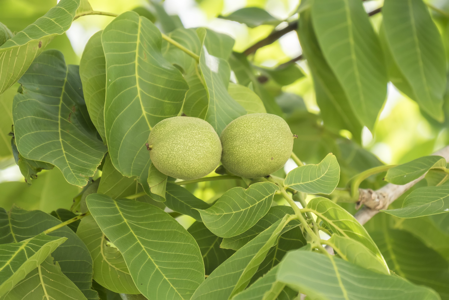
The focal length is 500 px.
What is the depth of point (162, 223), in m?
0.319
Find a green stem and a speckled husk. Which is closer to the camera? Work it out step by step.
Green stem: pixel (164, 35), depth: about 37.6 cm
Speckled husk: pixel (184, 147), depth: about 30.2 cm
Depths: 30.2 < 37.6
Closer to the camera: speckled husk
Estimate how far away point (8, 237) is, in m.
0.334
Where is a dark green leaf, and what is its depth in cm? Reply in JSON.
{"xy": [136, 91], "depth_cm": 33.3}
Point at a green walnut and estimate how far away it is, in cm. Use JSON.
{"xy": [256, 145], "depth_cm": 31.4}
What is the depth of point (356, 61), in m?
0.469
